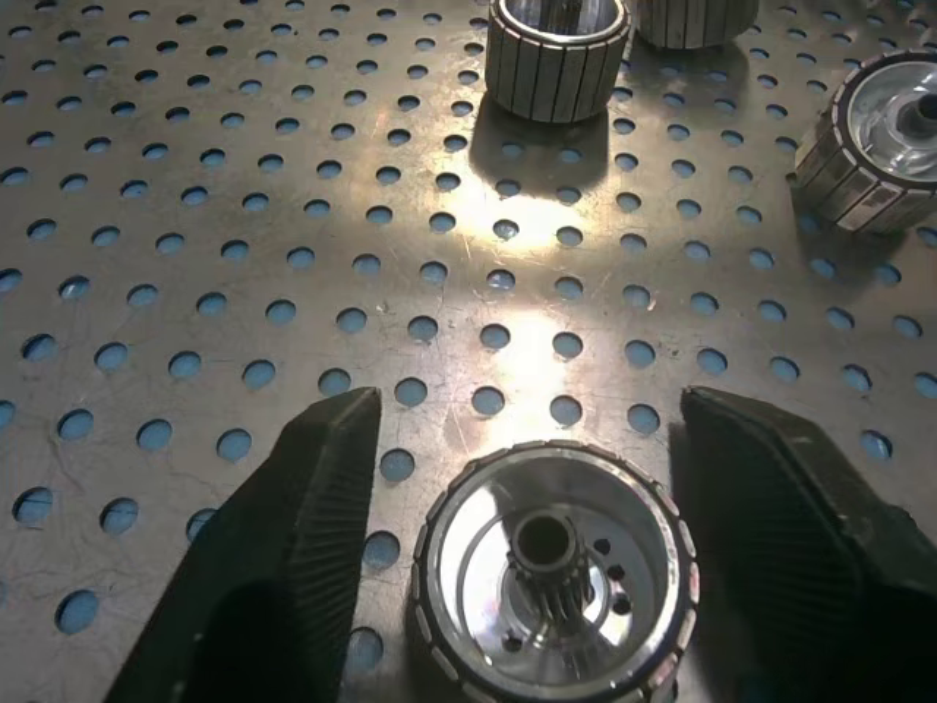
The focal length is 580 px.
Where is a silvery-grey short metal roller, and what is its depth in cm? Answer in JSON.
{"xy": [554, 50], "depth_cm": 13.8}
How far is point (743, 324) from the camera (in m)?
0.121
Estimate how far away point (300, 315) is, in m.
0.118
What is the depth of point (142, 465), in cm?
10.0
